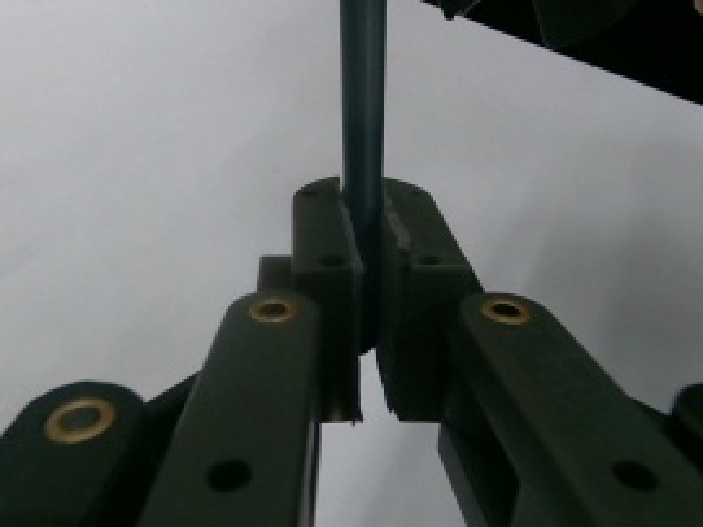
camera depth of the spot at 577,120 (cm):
39.7
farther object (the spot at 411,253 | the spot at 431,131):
spot at 431,131
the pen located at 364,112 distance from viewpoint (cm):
9.6
